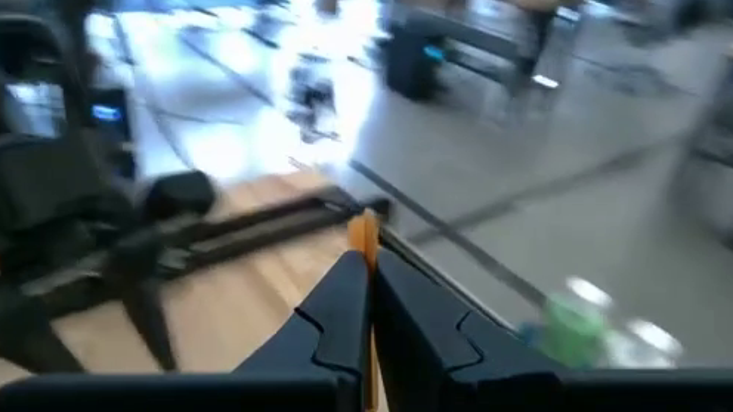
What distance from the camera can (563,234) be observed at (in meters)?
2.37

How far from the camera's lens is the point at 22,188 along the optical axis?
21.1cm

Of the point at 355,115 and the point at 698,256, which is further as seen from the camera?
the point at 355,115

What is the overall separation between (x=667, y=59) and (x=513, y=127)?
6.867ft

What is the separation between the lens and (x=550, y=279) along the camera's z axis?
2.06 metres

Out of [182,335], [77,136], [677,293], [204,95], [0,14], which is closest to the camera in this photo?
[77,136]

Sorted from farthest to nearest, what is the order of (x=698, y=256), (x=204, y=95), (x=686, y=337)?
1. (x=204, y=95)
2. (x=698, y=256)
3. (x=686, y=337)

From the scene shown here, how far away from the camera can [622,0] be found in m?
4.19

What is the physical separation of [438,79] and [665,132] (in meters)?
1.69

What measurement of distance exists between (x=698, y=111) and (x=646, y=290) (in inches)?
107.25

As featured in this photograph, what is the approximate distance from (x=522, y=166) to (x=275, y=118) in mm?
1545

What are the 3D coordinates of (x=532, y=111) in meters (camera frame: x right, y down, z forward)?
(1.250, -0.719, 3.720)

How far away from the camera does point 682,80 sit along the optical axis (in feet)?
14.35

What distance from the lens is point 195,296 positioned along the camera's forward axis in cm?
59.5

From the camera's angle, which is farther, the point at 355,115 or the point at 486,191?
the point at 355,115

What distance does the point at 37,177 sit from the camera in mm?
213

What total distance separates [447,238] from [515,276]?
0.34 meters

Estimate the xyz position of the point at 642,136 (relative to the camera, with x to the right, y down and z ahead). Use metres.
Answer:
(1.946, -0.495, 3.526)

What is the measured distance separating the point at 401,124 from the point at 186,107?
141.1 cm

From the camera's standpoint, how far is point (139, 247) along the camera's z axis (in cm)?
26.0

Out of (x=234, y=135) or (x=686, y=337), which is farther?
(x=234, y=135)

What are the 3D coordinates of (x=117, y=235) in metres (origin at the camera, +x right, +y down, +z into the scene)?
(-0.138, 0.016, 0.257)

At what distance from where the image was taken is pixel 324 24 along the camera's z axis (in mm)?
4631
